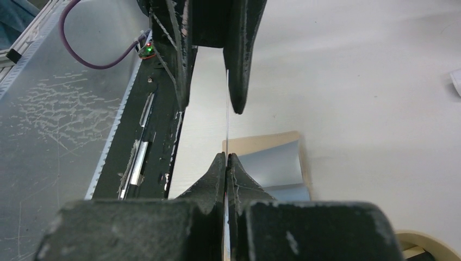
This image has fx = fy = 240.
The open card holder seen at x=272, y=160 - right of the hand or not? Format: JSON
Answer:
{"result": true}
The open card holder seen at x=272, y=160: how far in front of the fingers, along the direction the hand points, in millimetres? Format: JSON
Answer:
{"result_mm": 68}
